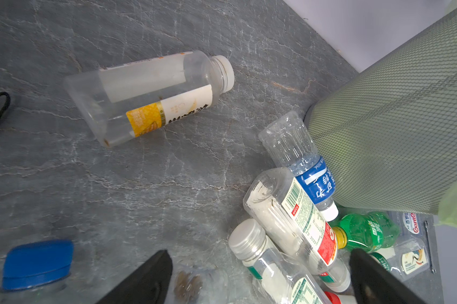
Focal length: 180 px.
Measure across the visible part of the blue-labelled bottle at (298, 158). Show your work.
Physical span: about 16.5 cm
Edge pixels: (275, 121), (335, 217)
Span in pixels = sqrt((335 - 275)^2 + (217 - 121)^2) = 113 px
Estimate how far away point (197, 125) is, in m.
0.231
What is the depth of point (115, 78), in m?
0.148
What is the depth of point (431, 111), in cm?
17.6
